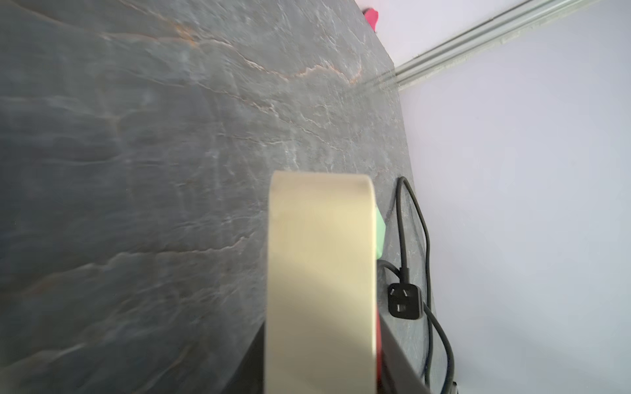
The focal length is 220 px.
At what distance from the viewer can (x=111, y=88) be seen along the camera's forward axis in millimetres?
82

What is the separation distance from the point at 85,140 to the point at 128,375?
0.075 m

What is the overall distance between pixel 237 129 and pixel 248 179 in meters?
0.027

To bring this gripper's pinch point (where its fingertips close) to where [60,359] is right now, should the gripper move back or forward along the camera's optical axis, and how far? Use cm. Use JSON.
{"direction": "back", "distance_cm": 3.2}

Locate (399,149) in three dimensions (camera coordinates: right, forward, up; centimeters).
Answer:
(15.5, 42.1, 8.0)

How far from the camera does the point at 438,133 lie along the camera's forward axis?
524 millimetres

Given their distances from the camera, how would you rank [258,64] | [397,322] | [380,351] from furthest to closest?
1. [397,322]
2. [258,64]
3. [380,351]

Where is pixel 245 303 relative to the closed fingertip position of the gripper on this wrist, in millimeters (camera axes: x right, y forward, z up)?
(-37, 16, -1)

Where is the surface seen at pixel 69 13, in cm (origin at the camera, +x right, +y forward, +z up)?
(-8.6, 7.6, 5.8)

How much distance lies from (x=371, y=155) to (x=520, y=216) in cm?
37.3

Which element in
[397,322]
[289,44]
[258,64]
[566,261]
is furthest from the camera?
[566,261]

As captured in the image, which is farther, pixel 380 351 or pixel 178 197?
pixel 178 197

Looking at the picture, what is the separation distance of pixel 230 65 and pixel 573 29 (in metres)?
0.637

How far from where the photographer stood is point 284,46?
0.568 feet

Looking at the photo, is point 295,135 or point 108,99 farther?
point 295,135

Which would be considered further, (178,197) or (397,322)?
(397,322)

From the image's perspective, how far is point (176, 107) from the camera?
100mm

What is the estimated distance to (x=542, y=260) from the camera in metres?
0.420

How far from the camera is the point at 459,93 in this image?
1.661 ft

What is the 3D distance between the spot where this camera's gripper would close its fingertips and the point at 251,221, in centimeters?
5.9

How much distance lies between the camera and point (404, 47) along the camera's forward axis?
0.501 metres

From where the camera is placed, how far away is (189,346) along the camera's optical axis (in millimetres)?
89

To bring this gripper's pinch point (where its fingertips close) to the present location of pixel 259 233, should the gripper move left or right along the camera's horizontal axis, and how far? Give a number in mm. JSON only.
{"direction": "left", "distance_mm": 33}

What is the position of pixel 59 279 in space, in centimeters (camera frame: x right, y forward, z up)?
(-7.6, 6.5, -2.4)

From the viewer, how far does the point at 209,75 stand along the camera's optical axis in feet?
0.380

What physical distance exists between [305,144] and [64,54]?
0.416 ft

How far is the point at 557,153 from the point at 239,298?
58.9 centimetres
